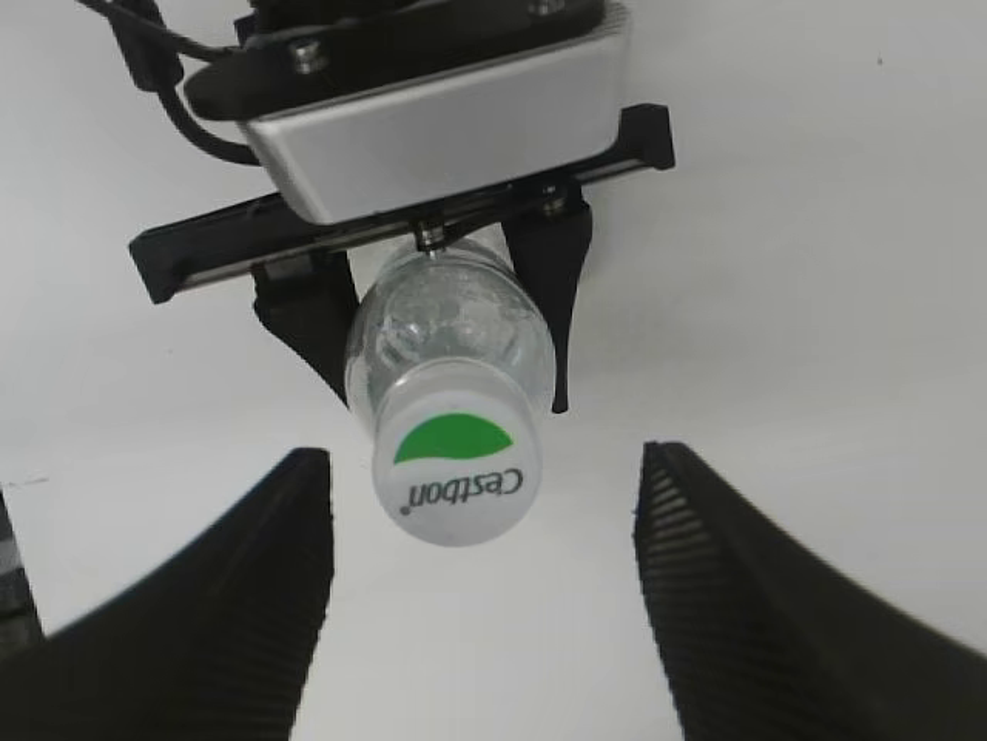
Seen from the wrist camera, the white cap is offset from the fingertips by 0.6 centimetres left.
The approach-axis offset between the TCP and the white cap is 1.7 centimetres.
